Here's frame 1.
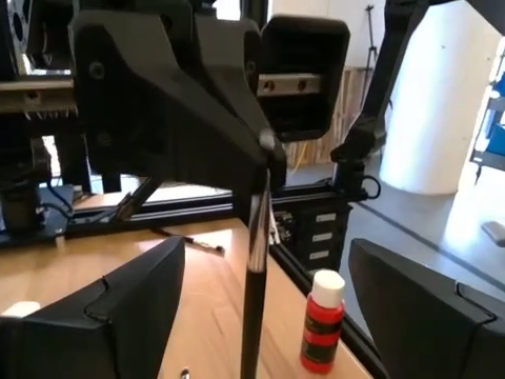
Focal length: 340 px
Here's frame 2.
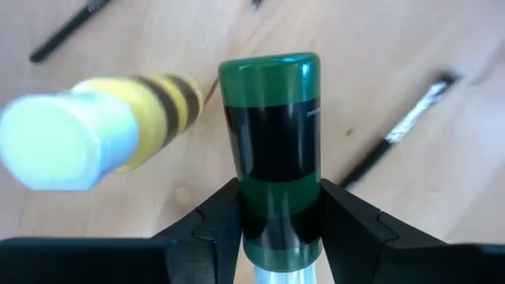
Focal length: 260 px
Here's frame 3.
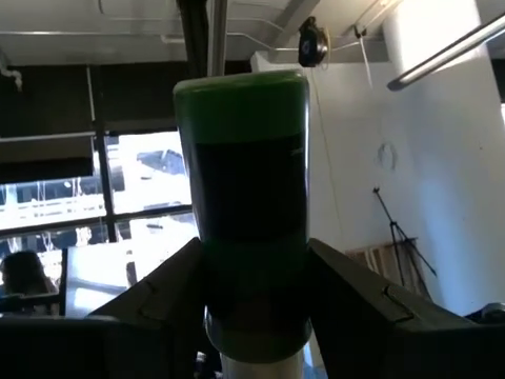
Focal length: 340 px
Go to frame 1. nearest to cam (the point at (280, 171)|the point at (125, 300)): the point at (125, 300)
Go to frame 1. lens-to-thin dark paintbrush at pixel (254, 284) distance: 0.100 metres
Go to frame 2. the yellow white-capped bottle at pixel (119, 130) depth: 0.073 metres
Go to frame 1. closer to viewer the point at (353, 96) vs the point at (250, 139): the point at (250, 139)
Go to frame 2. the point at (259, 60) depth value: 0.073 metres
